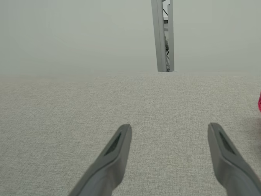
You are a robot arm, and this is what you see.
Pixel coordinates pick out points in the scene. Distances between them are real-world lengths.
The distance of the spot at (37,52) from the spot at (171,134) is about 74.8 cm.
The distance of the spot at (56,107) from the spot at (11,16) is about 60.7 cm.
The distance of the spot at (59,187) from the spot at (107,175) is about 15.1 cm.
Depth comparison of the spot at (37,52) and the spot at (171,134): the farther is the spot at (37,52).
